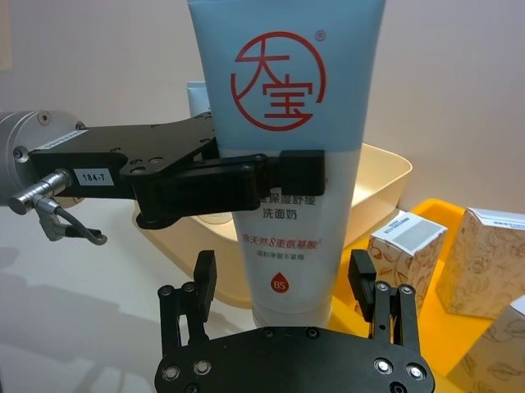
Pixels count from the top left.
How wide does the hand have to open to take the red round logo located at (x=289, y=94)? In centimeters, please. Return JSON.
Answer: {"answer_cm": 3.4}
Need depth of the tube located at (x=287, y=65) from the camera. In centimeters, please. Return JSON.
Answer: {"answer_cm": 11.2}
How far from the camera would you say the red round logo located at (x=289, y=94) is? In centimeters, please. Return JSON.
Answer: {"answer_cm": 11.8}
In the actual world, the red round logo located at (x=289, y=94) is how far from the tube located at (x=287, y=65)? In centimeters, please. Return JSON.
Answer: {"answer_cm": 1.0}
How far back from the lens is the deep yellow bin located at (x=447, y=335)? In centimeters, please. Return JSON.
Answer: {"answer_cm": 29.1}
